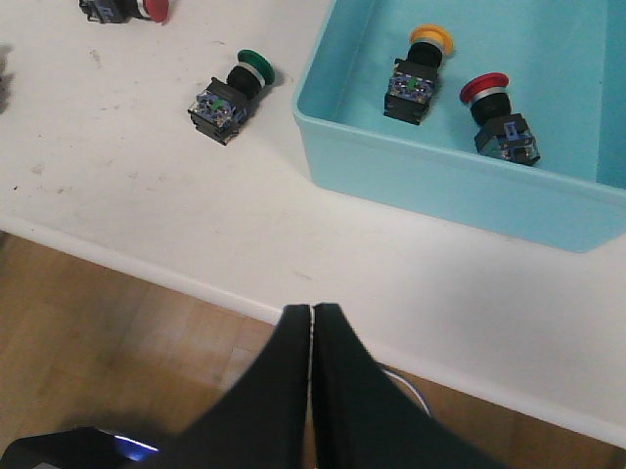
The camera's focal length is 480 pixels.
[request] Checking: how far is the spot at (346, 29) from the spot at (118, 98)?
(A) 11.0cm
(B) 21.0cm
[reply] (B) 21.0cm
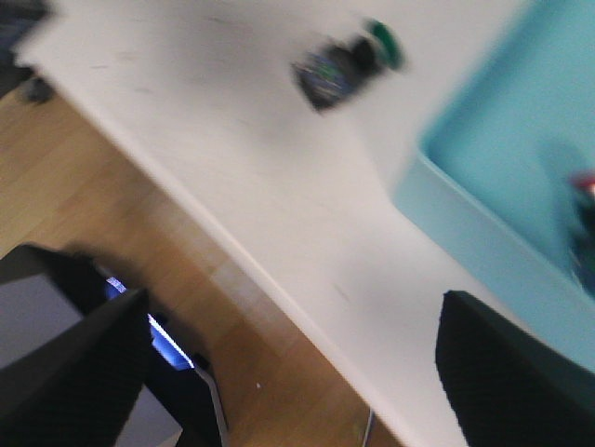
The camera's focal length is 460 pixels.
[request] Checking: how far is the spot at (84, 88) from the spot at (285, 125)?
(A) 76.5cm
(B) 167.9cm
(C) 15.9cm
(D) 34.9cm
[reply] (C) 15.9cm
